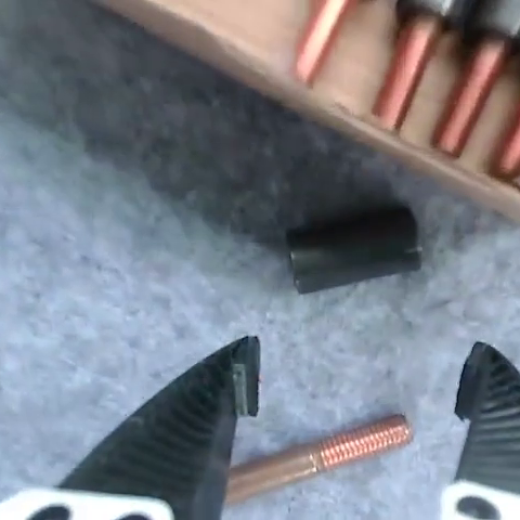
please estimate depth for the black sleeve at 352,249 131 mm
What would you say the width of the black sleeve at 352,249 is? 19 mm
